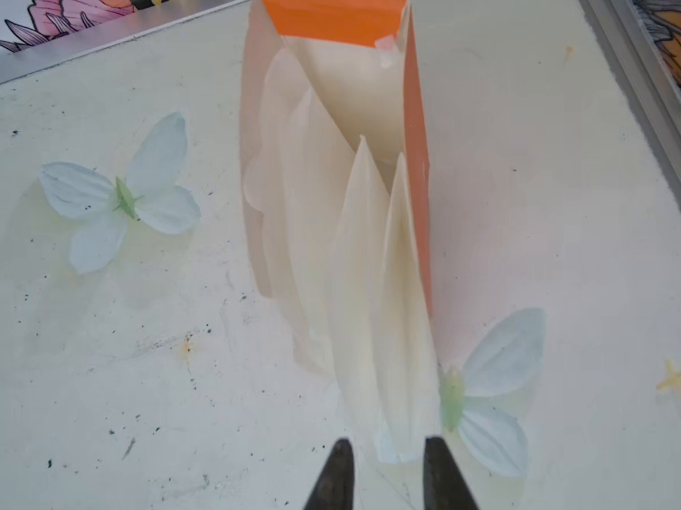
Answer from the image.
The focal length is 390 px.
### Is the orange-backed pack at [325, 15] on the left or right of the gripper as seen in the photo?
left

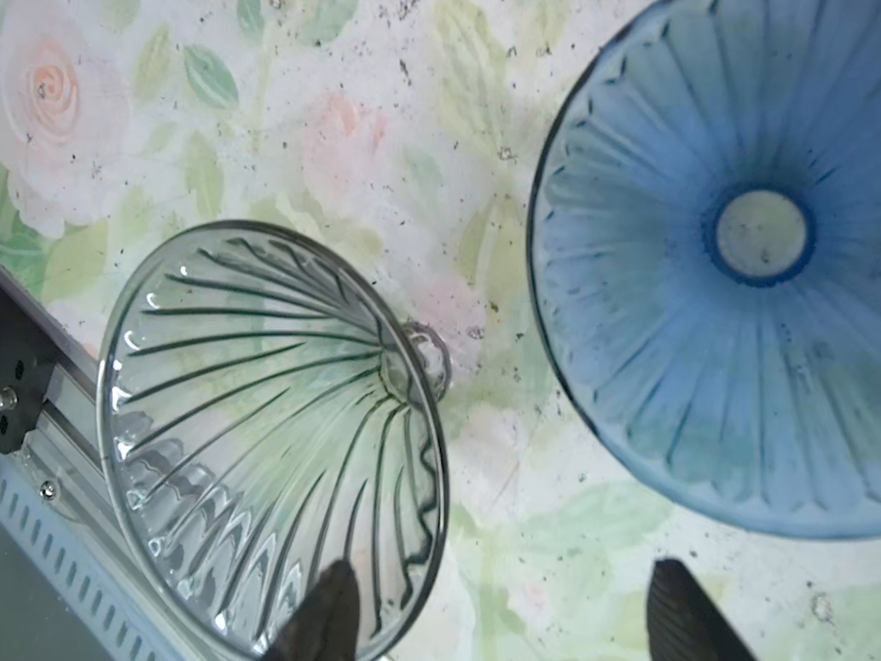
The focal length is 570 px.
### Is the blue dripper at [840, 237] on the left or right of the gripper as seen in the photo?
right

